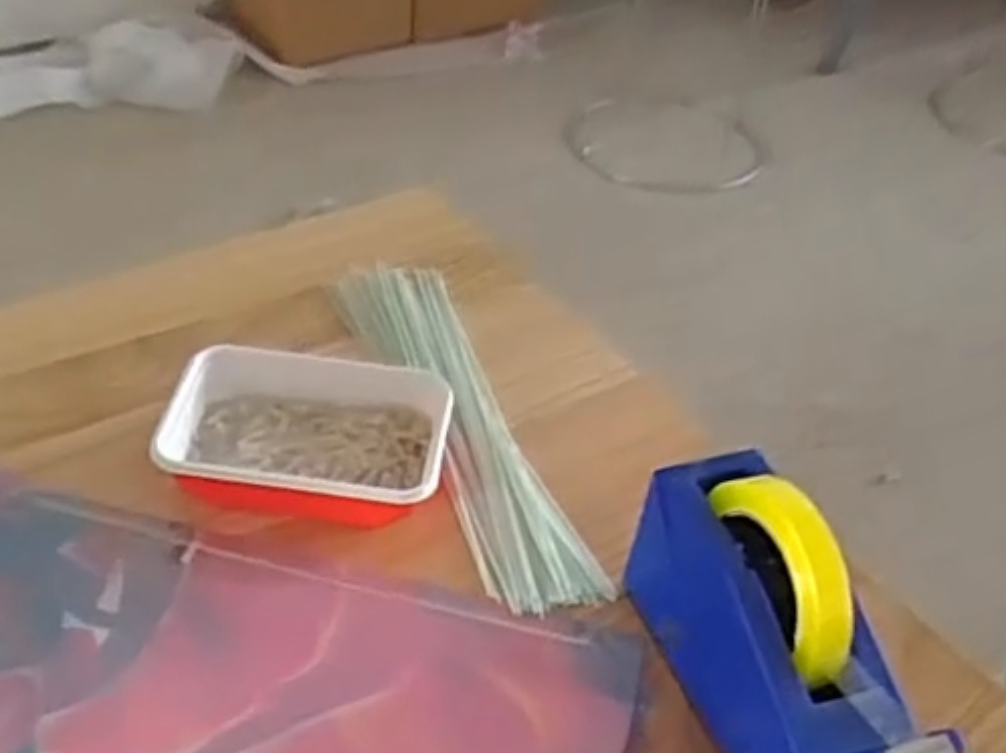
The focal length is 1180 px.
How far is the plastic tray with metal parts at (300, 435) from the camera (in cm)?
71.6
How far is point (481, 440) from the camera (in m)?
0.76
